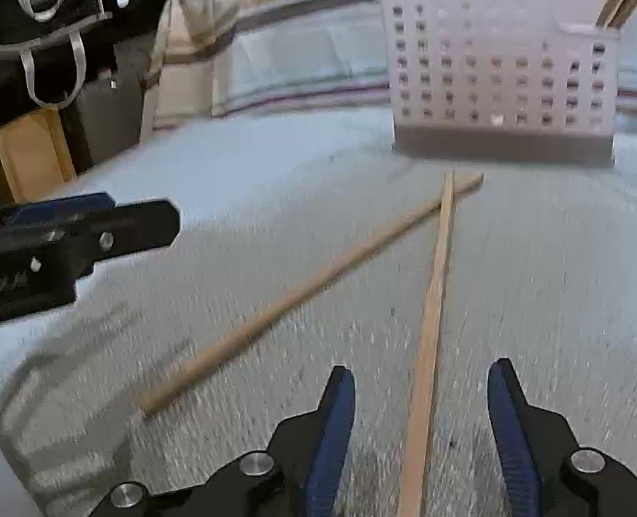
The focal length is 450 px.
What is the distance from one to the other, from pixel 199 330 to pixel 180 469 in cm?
7.7

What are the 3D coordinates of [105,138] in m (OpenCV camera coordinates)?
(-0.490, -0.261, 0.898)

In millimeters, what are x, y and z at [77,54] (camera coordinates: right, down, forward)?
(-537, -421, 781)

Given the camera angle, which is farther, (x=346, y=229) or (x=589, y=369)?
(x=346, y=229)

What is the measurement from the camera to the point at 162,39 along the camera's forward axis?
818 mm

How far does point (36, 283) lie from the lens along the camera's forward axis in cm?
10.4

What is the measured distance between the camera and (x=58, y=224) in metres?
0.125

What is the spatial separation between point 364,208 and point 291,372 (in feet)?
0.454

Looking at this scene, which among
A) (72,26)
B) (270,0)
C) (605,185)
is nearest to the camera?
(605,185)

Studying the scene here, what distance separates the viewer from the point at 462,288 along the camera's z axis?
19.3 cm

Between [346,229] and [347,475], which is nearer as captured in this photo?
[347,475]

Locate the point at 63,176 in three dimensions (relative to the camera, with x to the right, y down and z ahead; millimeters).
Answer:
(-574, -178, 863)

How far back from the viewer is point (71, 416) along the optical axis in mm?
174

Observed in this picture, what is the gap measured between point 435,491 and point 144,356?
14.5 centimetres

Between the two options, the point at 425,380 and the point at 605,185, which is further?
the point at 605,185

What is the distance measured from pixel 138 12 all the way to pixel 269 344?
3.441ft

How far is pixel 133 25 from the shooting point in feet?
3.012

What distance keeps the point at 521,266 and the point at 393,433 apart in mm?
109

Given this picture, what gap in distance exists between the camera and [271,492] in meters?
0.076

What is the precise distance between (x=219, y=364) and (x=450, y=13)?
0.909 feet

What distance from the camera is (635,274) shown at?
0.171 metres

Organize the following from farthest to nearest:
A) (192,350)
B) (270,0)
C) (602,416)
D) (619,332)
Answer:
(270,0), (192,350), (619,332), (602,416)

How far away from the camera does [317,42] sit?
60.0cm
